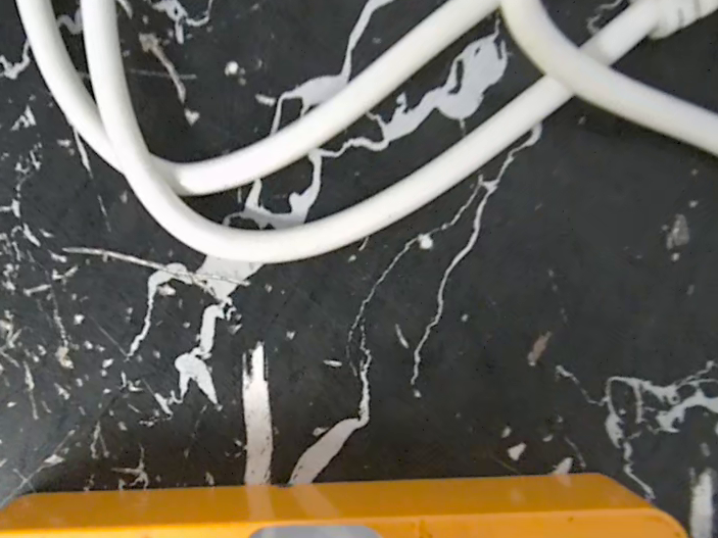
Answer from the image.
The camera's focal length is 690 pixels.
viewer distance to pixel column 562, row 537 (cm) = 13.7
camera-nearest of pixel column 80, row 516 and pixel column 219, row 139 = pixel column 80, row 516
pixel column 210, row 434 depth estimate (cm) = 16.7
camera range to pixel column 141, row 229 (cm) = 17.0
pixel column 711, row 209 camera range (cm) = 17.8
